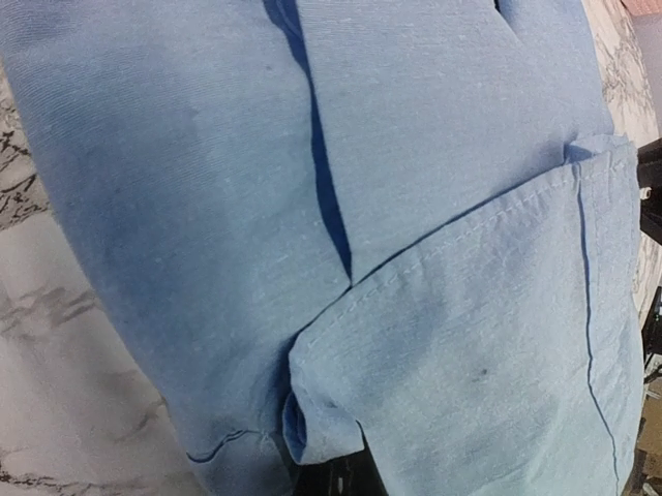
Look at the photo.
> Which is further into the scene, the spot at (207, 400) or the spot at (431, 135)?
spot at (431, 135)
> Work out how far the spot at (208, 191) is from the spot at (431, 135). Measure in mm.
66
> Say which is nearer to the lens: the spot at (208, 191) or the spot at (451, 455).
spot at (208, 191)
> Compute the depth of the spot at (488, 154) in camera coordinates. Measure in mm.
110
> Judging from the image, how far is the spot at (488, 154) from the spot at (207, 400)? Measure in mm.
114
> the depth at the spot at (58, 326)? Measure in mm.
59
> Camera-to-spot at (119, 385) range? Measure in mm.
67
